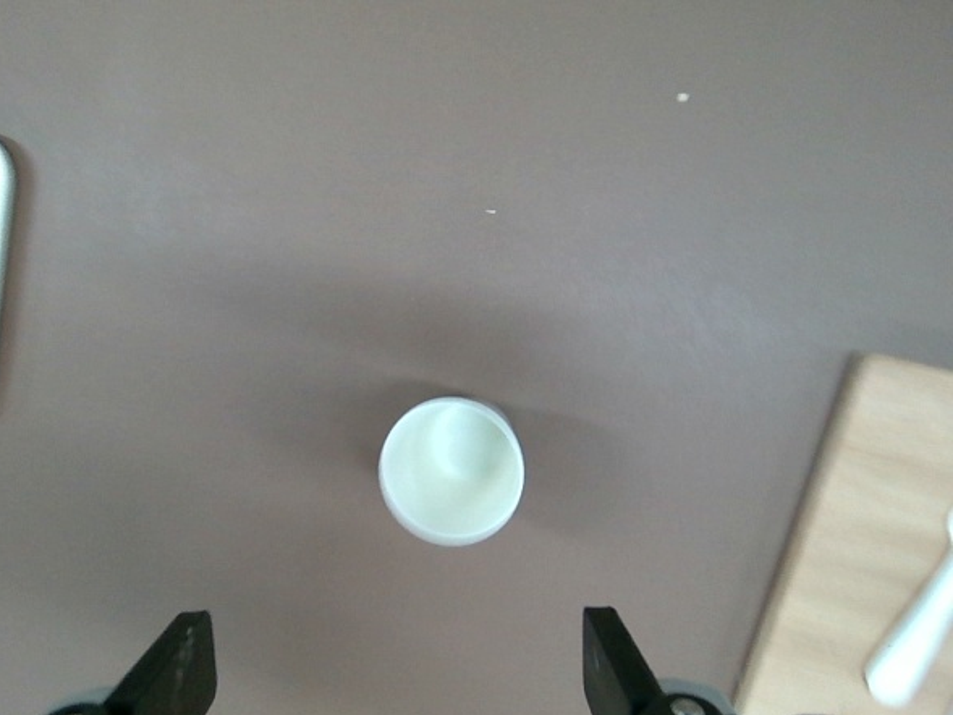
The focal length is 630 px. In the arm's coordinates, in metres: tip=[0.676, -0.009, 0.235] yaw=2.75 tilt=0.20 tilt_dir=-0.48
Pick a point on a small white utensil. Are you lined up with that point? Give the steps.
Small white utensil: at (913, 647)
Spot straight below the gripper: (492, 447)
Offset right in the image ≈ 0.242 m
Offset up in the image ≈ -0.110 m
Image right, in the arm's axes = (cos(yaw), sin(yaw)) = (cos(2.75), sin(2.75)) = (-0.924, 0.382)
Image up, in the arm's axes = (-sin(yaw), cos(yaw)) = (-0.382, -0.924)
Move = offset right * image right + offset up * image up = 0.242 * (-0.924, 0.382) + (-0.110) * (-0.382, -0.924) = (-0.182, 0.194) m
Goal = tip + move = (0.676, -0.009) + (-0.182, 0.194) = (0.494, 0.185) m
Distance to move = sqrt((-0.182)^2 + 0.194^2) = 0.266 m
Lined up (within 0.02 m)? 0.266 >= 0.02, so no
